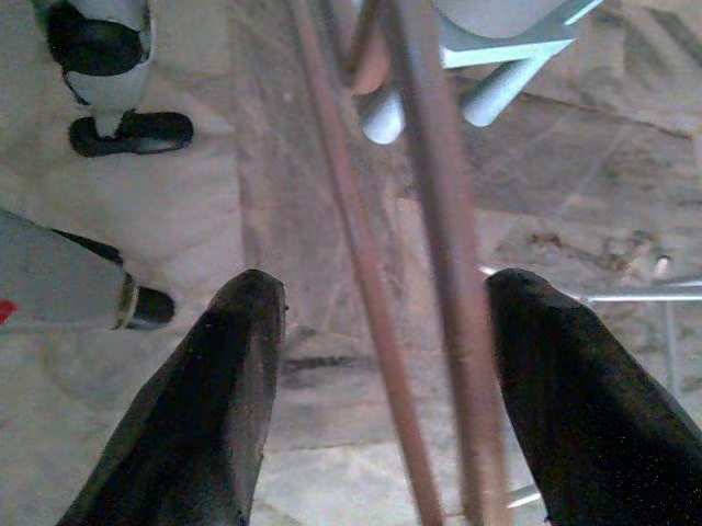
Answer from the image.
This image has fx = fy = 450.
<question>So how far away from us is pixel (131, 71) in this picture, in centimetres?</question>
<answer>44.6</answer>
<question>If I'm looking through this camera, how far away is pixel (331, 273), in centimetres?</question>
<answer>81.7</answer>
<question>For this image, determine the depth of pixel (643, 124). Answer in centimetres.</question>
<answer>113.7</answer>
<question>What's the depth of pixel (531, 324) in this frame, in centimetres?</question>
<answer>7.7</answer>
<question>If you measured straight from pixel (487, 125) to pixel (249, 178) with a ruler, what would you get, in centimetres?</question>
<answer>53.5</answer>
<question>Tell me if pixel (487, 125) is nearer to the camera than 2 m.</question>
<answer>yes</answer>
